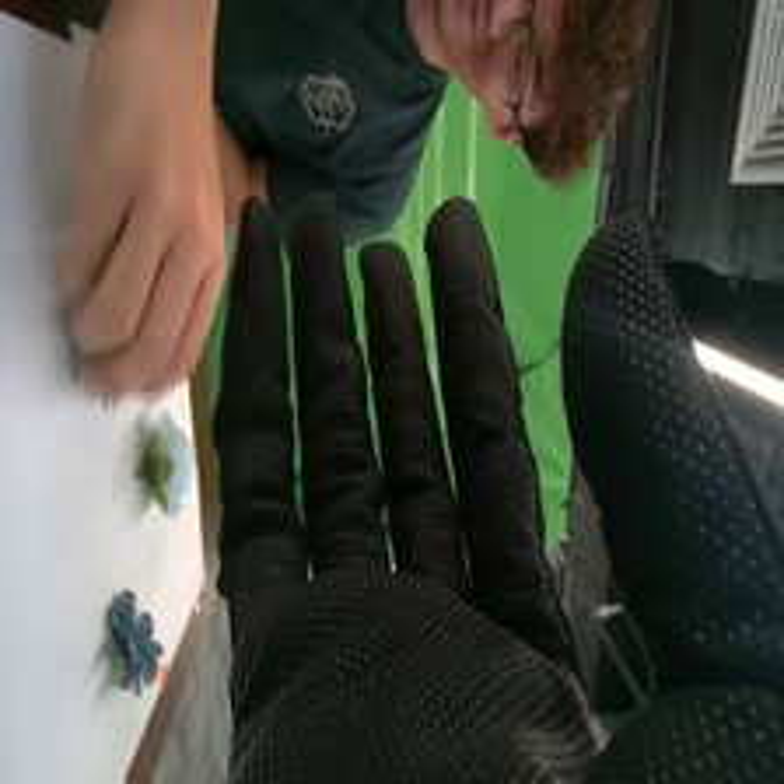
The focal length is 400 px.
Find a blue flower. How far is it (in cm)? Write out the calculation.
Location: (166, 463)
Edge pixels: (145, 465), (190, 465)
Apparent size = 190 − 145 = 45 px
True size ≈ 3.6 cm
Depth = focal length × true size ÷ apparent size = 400 × 3.6 ÷ 45 = 32.0 cm
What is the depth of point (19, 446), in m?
0.208
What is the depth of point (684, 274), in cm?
219.9
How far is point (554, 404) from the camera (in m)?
1.477
